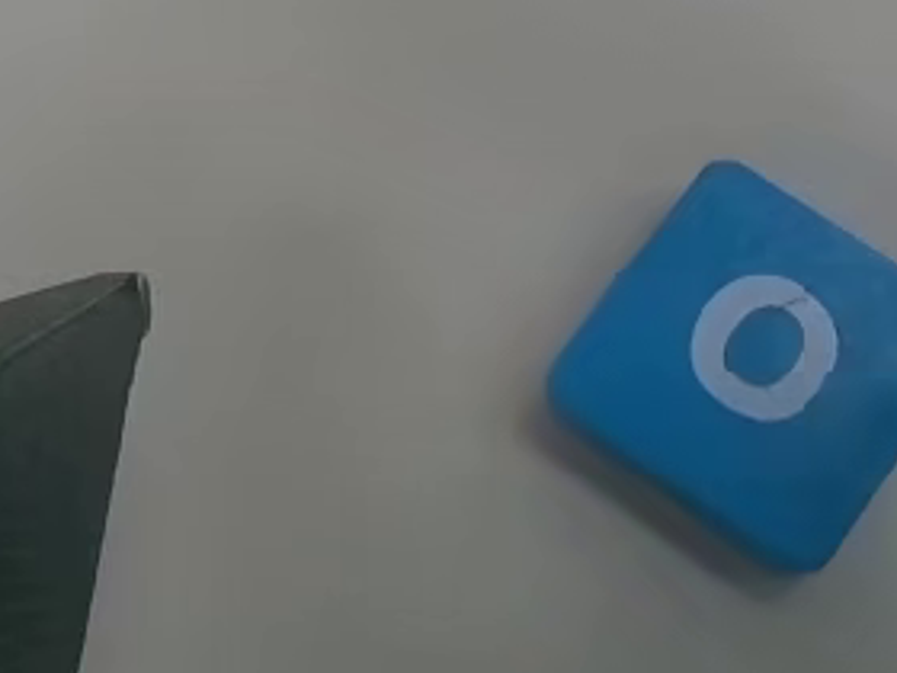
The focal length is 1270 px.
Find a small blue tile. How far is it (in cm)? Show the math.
Position in the image: (764, 360)
Edges: (671, 491), (846, 234)
Span in pixels = sqrt((846 - 671)^2 + (491 - 234)^2) = 311 px
Physical span ≈ 2.9 cm
Depth = focal length * physical span / span in pixels = 1270 * 2.9 / 311 = 11.8 cm
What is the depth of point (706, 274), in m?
0.117
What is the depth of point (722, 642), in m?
0.110
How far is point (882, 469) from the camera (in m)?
0.110
